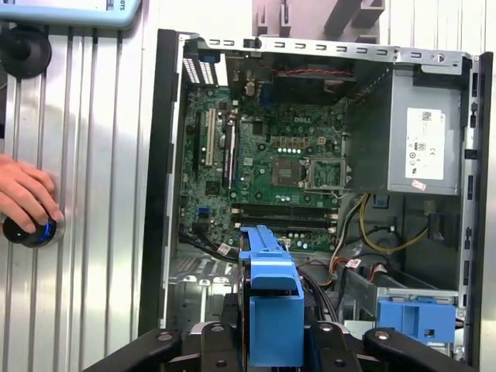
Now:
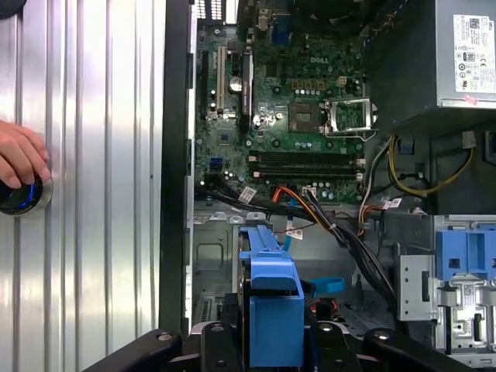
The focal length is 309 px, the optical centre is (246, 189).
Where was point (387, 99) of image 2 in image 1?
[358, 164]
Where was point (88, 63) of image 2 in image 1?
[99, 116]
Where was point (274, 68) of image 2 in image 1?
[260, 127]
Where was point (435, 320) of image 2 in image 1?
out of view
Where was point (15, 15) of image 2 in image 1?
[40, 75]
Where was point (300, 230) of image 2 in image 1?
hidden
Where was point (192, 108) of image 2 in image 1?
[171, 189]
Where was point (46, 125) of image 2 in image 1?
[61, 170]
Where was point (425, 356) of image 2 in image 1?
on the gripper
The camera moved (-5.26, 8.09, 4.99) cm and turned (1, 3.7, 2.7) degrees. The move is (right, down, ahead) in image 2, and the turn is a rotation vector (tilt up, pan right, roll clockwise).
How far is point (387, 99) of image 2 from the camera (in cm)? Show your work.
Match in image 1: (358, 164)
Lens distortion: small
Corrected for the turn = (358, 164) rotated by (-1, -3.7, -2.7) degrees = (335, 165)
Shift in y = 165 - 99 = 66 px
Pixels from centre = 165 - 189 = -24 px
Depth = (focal length * move down - pixels from centre * move ahead) / shift = (309 * 8.09 - (-24) * 4.99) / 66 = (2499.81 - (-119.76)) / 66 = 2619.57 / 66 = 39.7 cm
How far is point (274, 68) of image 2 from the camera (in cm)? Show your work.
Match in image 1: (260, 127)
Lens distortion: small
Corrected for the turn = (260, 127) rotated by (-1, -3.7, -2.7) degrees = (237, 133)
Shift in y = 133 - 68 = 65 px
Pixels from centre = 133 - 189 = -56 px
Depth = (focal length * move down - pixels from centre * move ahead) / shift = (309 * 8.09 - (-56) * 4.99) / 65 = (2499.81 - (-279.44)) / 65 = 2779.25 / 65 = 42.8 cm
